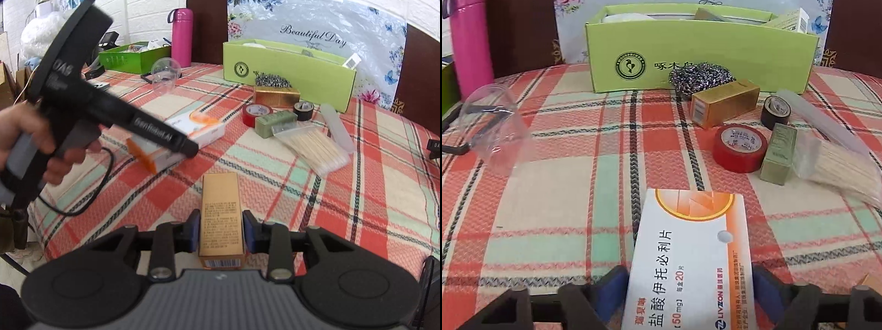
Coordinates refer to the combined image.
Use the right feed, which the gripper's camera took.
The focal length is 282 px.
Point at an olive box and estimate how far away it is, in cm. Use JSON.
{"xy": [779, 153], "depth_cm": 21.9}
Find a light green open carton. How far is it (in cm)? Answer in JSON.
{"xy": [694, 55], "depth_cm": 29.0}
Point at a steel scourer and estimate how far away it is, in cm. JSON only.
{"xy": [701, 73], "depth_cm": 28.2}
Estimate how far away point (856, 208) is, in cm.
21.1
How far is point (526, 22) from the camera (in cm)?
33.2
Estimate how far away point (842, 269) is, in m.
0.171
